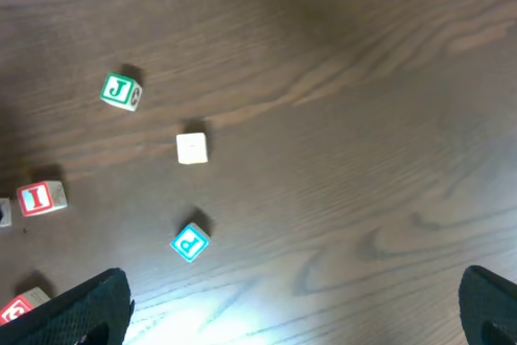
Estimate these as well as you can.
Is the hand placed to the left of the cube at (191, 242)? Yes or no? no
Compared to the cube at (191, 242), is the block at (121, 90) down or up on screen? up
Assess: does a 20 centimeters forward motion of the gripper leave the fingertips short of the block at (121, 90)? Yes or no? yes
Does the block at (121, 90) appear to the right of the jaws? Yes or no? no
